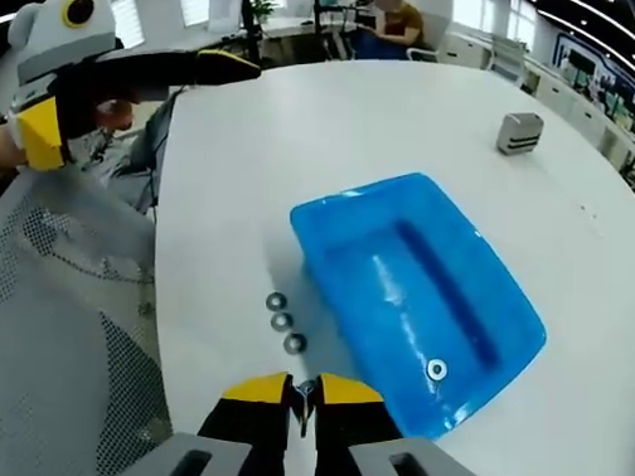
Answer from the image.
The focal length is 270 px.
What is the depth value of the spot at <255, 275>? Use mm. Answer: Approximately 211 millimeters.
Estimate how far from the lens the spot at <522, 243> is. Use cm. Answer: It's roughly 22.7 centimeters from the lens.
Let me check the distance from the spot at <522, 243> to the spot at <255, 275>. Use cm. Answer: It comes to 27.6 centimeters.
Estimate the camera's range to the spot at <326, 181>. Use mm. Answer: 282 millimeters from the camera.
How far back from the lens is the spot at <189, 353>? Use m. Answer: Estimated at 0.167 meters.
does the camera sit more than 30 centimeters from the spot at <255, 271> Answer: No.
